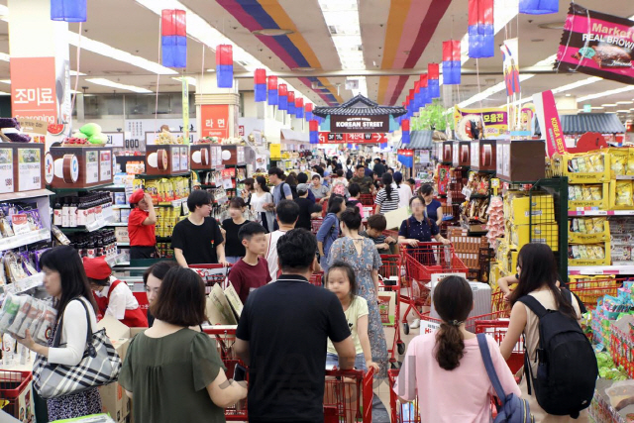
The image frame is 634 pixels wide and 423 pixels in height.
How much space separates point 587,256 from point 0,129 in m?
5.09

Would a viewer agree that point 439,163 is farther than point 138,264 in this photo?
Yes

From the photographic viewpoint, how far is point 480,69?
2442cm

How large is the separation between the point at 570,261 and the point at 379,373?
7.37ft

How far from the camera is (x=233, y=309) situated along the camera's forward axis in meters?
3.98

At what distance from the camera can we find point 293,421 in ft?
9.57

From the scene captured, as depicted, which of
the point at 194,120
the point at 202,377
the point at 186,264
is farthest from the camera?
the point at 194,120

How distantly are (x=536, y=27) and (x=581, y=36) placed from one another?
11337 mm

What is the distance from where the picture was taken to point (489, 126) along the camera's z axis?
477 inches

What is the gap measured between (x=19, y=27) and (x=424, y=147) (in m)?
13.5

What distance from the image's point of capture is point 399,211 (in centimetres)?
958

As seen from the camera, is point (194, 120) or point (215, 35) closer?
point (215, 35)

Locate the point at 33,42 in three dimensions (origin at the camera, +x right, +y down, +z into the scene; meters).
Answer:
(-4.42, -2.64, 10.89)

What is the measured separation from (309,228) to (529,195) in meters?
4.05

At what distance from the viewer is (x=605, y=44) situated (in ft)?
18.0

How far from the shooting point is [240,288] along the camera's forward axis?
466 cm

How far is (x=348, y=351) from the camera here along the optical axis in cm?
303

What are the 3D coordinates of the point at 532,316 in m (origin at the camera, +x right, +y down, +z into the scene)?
(1.09, 0.53, 3.55)

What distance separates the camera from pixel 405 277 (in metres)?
7.82

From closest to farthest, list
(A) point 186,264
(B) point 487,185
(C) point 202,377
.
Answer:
(C) point 202,377 < (A) point 186,264 < (B) point 487,185

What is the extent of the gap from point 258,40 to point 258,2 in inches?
186

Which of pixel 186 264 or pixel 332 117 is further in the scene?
pixel 332 117

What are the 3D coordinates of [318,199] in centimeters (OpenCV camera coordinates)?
(3, -24, 1385)
